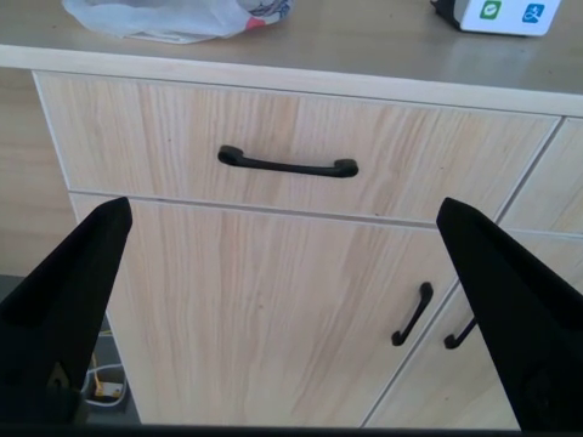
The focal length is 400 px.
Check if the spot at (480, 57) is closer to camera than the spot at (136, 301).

yes

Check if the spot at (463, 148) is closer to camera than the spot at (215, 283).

yes

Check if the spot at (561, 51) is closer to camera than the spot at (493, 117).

no

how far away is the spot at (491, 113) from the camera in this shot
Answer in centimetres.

34.8cm

